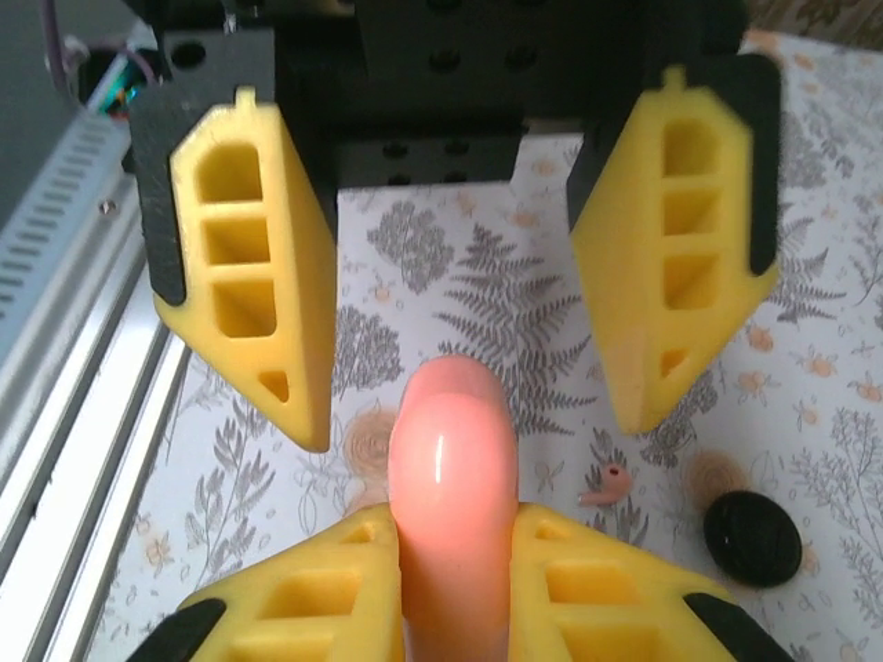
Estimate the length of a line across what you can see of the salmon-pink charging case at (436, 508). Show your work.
Physical span: about 1.9 cm
Edges: (391, 508), (516, 508)
Apparent span = 516 - 391 = 125 px
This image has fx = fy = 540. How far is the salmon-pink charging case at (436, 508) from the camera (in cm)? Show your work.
Depth = focal length * physical span / apparent span = 540 * 1.9 / 125 = 8.2 cm
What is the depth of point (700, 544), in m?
0.291
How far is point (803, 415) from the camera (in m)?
0.341
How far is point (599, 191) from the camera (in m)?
0.119
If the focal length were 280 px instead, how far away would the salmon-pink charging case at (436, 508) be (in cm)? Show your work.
Depth = focal length * physical span / apparent span = 280 * 1.9 / 125 = 4.3 cm
